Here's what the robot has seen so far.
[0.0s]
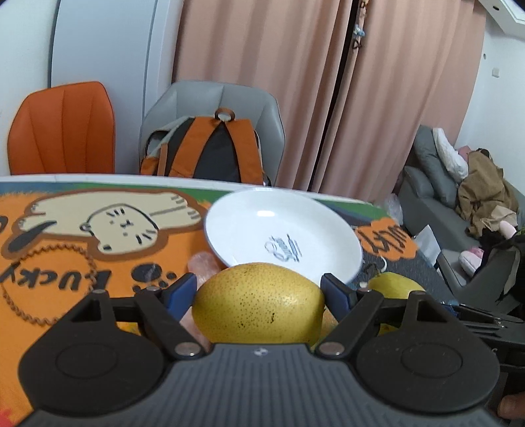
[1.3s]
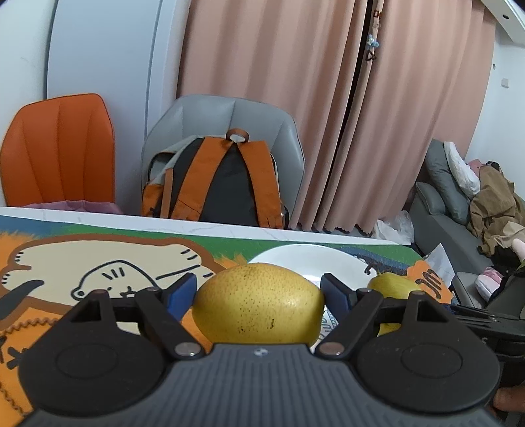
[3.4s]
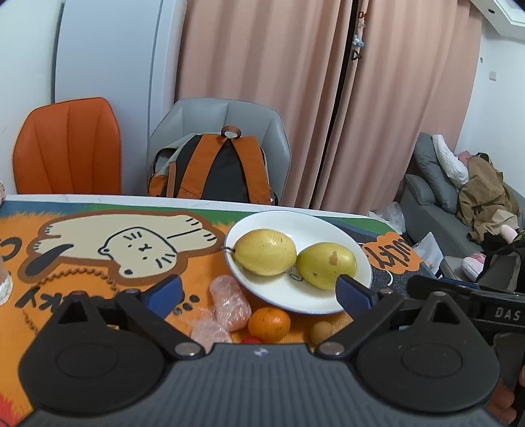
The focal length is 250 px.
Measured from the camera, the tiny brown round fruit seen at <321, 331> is 23.9 cm away.
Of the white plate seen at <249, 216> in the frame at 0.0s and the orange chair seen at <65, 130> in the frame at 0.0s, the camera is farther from the orange chair.
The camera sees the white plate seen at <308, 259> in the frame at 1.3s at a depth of 30.8 cm.
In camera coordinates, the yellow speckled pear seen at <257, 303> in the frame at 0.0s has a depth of 10.9 cm.
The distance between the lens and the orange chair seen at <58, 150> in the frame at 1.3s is 63.2 cm.
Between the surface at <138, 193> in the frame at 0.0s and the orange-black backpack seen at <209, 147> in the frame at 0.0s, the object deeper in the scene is the orange-black backpack seen at <209, 147> in the frame at 0.0s.
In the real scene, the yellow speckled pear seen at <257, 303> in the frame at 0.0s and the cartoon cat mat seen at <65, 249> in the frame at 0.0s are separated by 28.7 cm, point to point.
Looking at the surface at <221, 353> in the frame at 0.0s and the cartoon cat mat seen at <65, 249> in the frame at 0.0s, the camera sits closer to the surface at <221, 353> in the frame at 0.0s.
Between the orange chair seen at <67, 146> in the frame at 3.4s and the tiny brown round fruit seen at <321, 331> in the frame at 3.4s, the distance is 103.1 cm.
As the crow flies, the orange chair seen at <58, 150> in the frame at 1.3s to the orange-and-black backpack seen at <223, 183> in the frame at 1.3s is 65.6 cm.
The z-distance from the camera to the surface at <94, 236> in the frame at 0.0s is 27.5 cm.
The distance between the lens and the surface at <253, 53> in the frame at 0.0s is 119.2 cm.
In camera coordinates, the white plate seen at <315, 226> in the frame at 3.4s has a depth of 40.0 cm.
